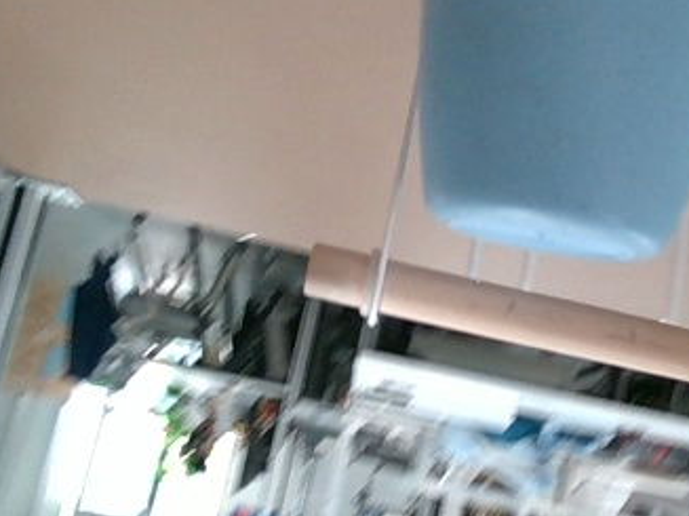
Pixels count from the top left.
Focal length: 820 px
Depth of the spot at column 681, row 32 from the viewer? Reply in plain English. The camera sees the spot at column 681, row 32 at a depth of 14.8 centimeters.
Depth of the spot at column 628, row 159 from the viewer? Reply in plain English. The camera sees the spot at column 628, row 159 at a depth of 14.7 centimeters.
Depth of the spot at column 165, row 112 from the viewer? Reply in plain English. The camera sees the spot at column 165, row 112 at a depth of 62.2 centimeters.
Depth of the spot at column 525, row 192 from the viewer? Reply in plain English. The camera sees the spot at column 525, row 192 at a depth of 15.2 centimeters.
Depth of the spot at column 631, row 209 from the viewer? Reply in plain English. The camera sees the spot at column 631, row 209 at a depth of 14.8 centimeters.
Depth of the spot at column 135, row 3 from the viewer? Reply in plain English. The camera sees the spot at column 135, row 3 at a depth of 47.6 centimeters.
